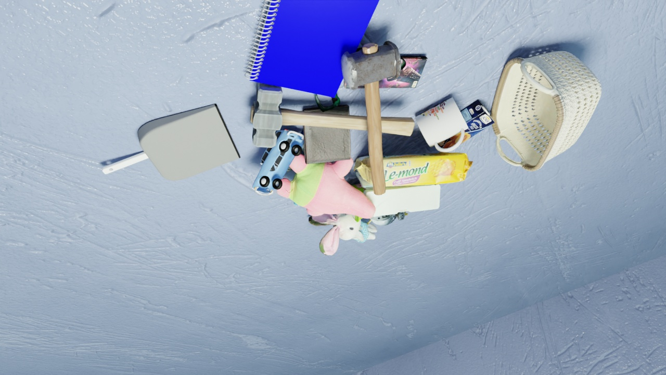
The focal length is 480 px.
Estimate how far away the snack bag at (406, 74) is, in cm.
91.8
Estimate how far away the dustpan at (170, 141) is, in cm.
95.2
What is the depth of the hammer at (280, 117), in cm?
92.8
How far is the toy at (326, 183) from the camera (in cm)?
108.0
